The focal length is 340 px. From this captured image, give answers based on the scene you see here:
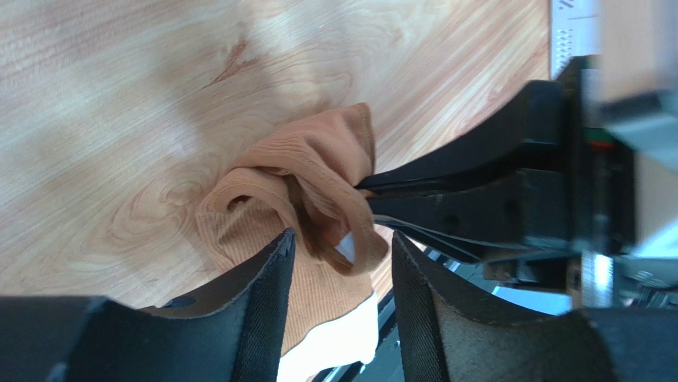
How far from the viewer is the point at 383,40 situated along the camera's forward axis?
0.683 ft

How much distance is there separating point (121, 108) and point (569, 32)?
410mm

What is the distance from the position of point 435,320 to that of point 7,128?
143 millimetres

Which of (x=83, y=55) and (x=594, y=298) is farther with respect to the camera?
(x=83, y=55)

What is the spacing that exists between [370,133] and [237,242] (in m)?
0.09

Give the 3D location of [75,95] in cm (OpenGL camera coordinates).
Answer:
(-9.4, 3.5, -11.9)

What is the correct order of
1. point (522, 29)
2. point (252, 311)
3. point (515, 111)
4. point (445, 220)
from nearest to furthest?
point (252, 311)
point (515, 111)
point (445, 220)
point (522, 29)

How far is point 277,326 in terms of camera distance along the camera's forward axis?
11.1 centimetres

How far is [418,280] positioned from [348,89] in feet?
0.45

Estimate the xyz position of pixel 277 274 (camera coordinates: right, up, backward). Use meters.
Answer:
(-0.021, -0.026, -0.110)

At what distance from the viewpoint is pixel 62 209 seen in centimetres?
12.5

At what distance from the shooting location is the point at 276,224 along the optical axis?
0.17 meters

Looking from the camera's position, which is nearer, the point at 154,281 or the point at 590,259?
the point at 590,259

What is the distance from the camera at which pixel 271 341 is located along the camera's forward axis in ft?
0.34

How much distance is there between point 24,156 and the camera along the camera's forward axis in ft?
0.38

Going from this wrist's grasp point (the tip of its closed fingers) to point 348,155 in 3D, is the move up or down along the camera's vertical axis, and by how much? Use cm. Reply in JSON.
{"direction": "up", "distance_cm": 3.8}

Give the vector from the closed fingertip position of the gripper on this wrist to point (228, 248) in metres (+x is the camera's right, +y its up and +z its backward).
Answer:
(-0.053, -0.006, -0.011)

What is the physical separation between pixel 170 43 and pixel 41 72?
0.04 metres

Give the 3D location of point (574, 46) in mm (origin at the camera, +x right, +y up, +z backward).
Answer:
(242, 154, -355)

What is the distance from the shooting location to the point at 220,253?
16.1 cm

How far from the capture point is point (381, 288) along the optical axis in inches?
10.65

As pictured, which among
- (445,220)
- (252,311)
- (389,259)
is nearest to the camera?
(252,311)

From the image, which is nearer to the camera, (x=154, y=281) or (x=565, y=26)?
(x=154, y=281)

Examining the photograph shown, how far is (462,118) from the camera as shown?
0.29 metres

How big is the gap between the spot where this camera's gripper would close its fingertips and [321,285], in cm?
4.6

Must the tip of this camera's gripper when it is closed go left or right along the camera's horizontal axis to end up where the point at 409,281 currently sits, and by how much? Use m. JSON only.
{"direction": "right", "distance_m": 0.021}

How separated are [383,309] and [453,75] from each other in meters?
0.20
